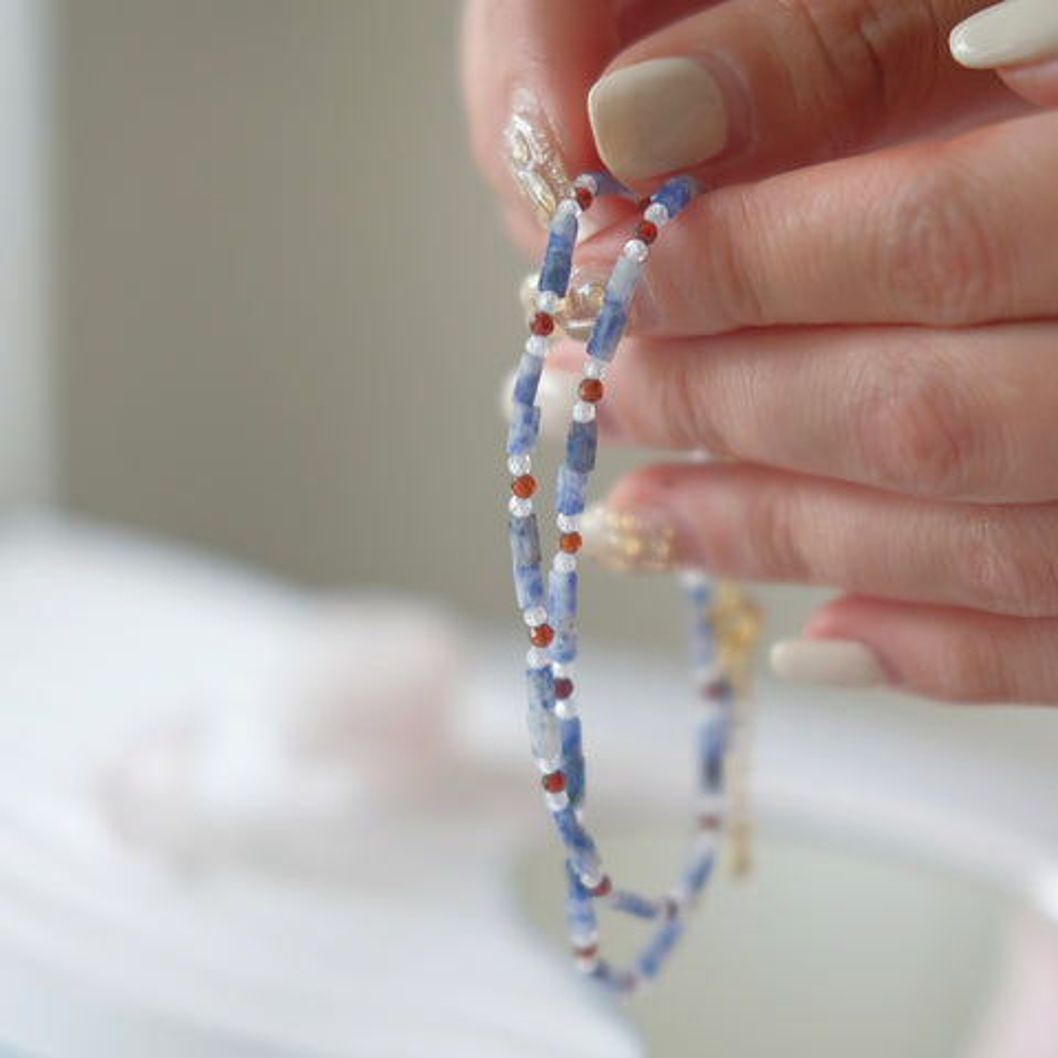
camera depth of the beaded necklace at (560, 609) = 21.2 cm
